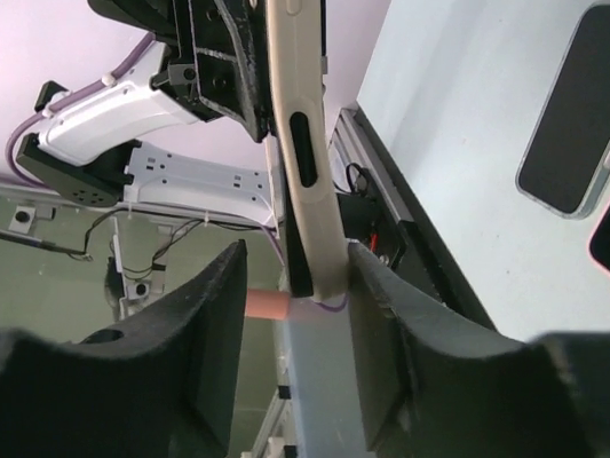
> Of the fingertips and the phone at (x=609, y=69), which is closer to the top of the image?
the phone at (x=609, y=69)
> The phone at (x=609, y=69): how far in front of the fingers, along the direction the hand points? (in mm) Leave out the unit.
178
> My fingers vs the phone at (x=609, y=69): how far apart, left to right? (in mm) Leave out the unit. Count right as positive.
214
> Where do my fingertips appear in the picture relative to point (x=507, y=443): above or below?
above
